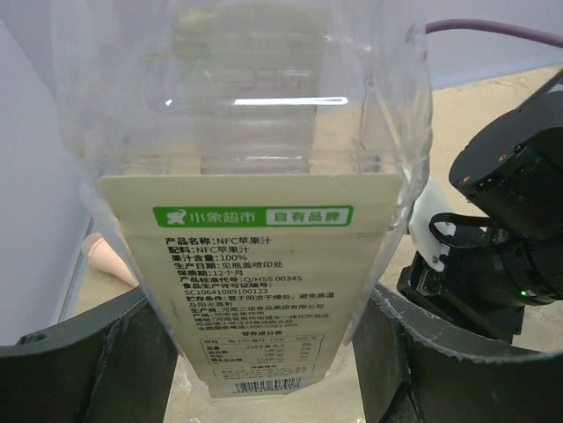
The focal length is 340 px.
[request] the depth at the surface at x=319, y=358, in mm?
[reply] The surface at x=319, y=358 sits about 125 mm away.
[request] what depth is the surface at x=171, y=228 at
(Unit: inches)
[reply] 2.6 in or so.
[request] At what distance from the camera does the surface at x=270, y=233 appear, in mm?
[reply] About 68 mm.
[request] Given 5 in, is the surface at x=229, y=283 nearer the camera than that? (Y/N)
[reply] Y
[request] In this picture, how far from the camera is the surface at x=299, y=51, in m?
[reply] The depth is 0.061 m.
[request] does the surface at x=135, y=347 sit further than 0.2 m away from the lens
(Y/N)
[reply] N
